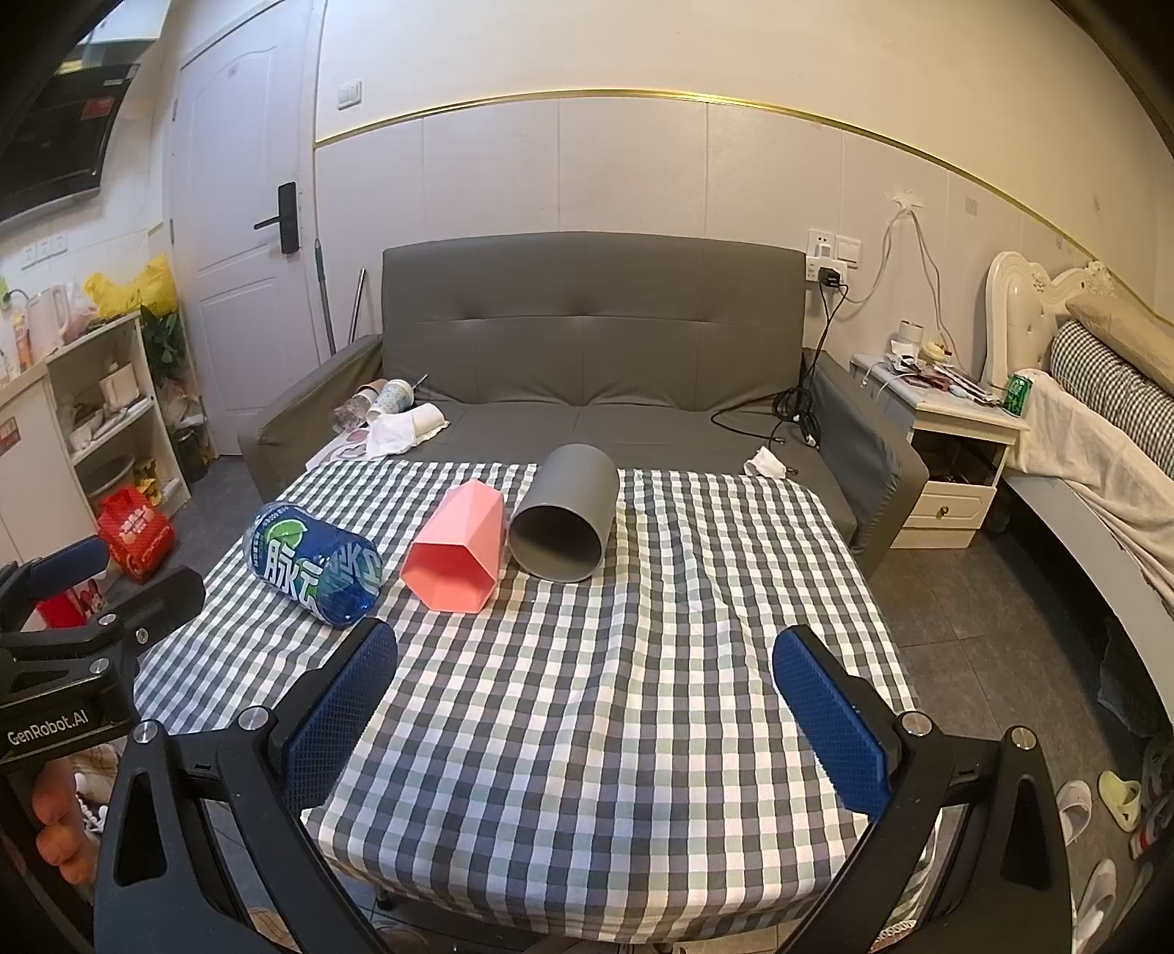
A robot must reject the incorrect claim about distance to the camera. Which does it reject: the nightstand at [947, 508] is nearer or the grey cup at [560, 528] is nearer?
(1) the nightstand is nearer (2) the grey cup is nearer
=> 1
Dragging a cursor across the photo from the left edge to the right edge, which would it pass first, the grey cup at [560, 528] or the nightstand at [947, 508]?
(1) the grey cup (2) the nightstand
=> 1
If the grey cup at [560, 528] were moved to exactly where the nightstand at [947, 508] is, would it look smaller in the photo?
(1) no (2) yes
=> 2
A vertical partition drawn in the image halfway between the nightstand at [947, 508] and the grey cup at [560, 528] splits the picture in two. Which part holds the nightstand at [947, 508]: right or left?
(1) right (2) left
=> 1
